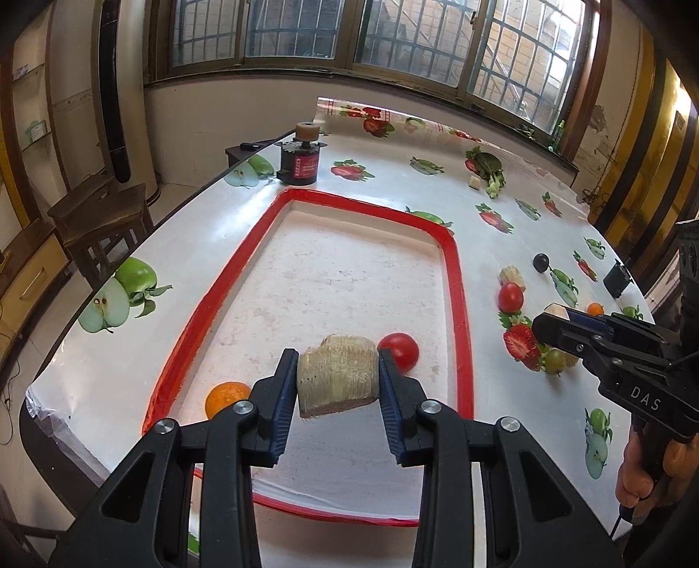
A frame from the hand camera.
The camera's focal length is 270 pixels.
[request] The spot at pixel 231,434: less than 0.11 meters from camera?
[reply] yes
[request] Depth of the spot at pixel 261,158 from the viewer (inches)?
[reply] approximately 14.8 inches
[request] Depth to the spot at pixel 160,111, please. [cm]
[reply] approximately 126.6 centimeters
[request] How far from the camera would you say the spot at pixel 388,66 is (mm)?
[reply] approximately 1086 millimeters
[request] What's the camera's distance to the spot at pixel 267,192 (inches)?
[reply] approximately 13.8 inches
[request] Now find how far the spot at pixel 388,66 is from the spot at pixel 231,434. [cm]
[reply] approximately 164.0 centimeters
